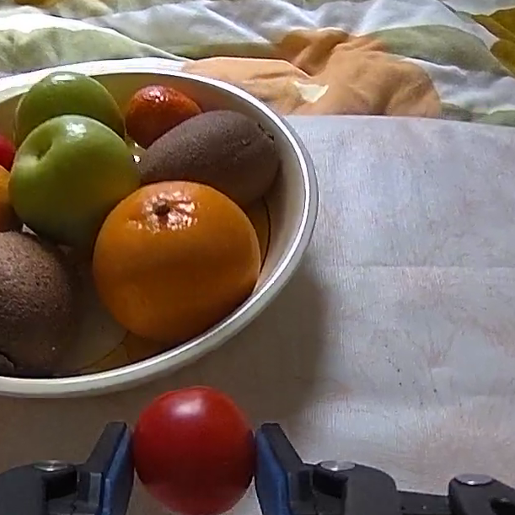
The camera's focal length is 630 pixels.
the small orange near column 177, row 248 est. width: 60 millimeters
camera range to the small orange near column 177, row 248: 214 millimeters
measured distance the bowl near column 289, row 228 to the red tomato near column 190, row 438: 137 millimeters
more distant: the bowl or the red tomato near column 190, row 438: the bowl
